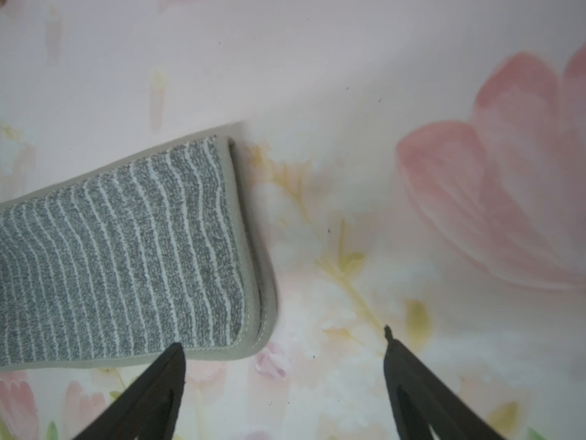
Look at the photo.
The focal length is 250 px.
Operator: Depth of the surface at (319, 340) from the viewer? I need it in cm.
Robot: It's about 14.8 cm away.
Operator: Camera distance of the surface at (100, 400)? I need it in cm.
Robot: The surface at (100, 400) sits about 19.0 cm away.
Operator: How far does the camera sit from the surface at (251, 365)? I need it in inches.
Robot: About 6.2 in.
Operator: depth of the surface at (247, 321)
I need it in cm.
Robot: 15.6 cm or so.
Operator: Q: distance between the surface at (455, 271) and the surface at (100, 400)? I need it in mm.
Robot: Roughly 268 mm.
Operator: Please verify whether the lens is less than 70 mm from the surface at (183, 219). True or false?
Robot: False.
